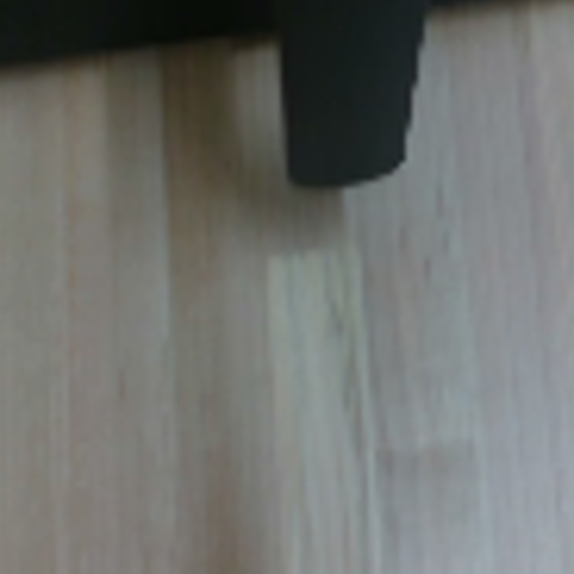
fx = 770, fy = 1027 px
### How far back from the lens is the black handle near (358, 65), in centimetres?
18.3

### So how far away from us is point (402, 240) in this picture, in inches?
10.4

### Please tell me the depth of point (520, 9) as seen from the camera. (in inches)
11.0

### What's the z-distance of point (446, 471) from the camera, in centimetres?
24.9

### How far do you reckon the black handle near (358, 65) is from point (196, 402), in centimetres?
11.2

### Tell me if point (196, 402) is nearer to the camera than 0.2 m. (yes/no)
no

